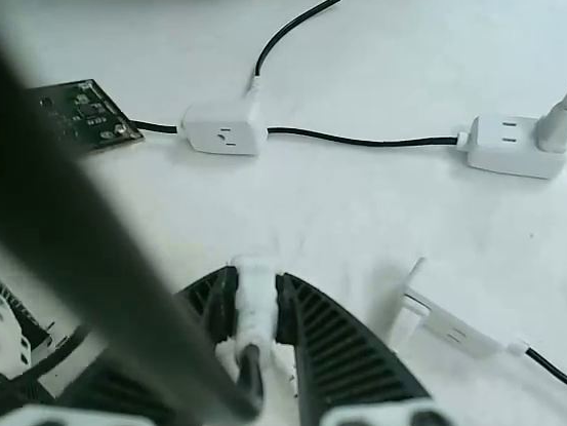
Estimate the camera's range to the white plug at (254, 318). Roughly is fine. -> 11 centimeters
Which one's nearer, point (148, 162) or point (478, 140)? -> point (478, 140)
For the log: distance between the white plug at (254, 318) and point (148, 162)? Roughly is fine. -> 22 centimeters
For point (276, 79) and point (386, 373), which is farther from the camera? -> point (276, 79)
